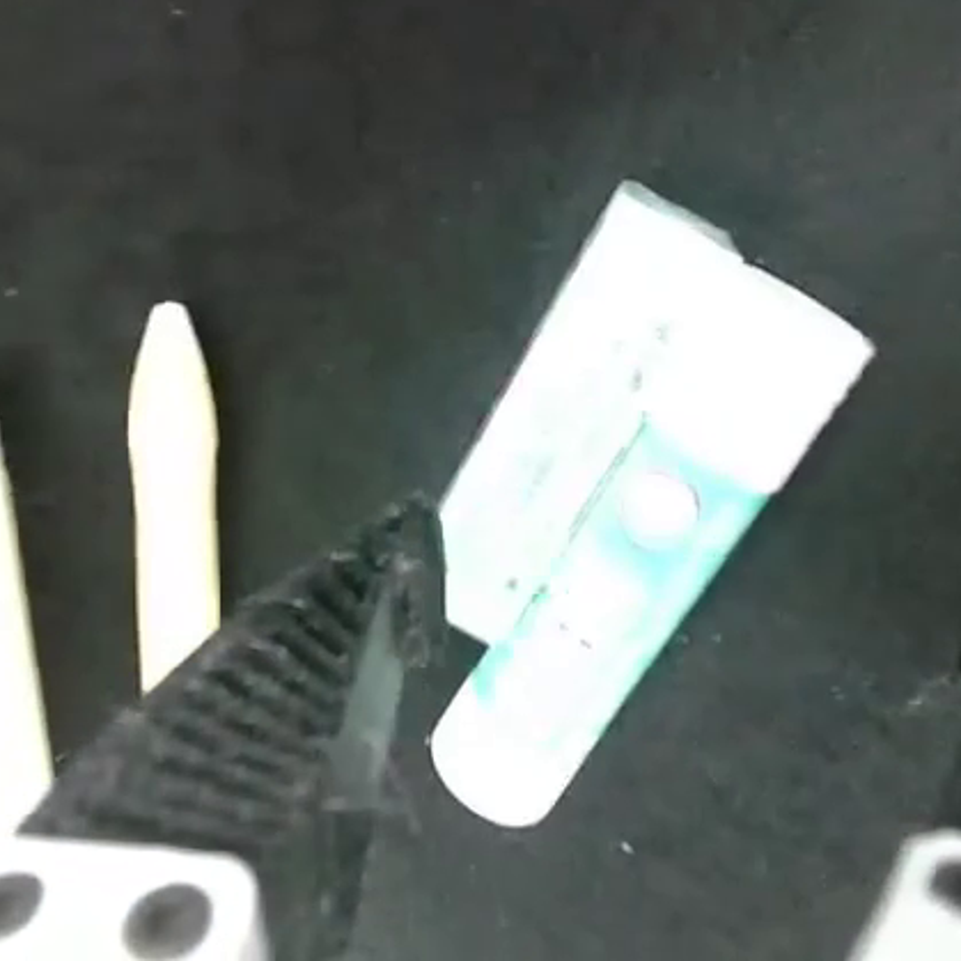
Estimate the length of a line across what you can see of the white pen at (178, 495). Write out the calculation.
Physical span ≈ 1.1 cm
Edge pixels: (134, 496), (215, 495)
Span in pixels = √((215 − 134)² + (496 − 495)²) = 81 px
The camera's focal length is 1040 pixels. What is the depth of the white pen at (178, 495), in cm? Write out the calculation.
Depth = focal length × physical span ÷ span in pixels = 1040 × 1.1 ÷ 81 = 14.1 cm
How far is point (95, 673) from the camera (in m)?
0.17
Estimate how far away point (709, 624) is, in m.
0.16
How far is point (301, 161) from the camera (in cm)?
13.7
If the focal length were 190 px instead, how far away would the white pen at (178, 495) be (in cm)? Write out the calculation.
Depth = focal length × physical span ÷ span in pixels = 190 × 1.1 ÷ 81 = 2.6 cm
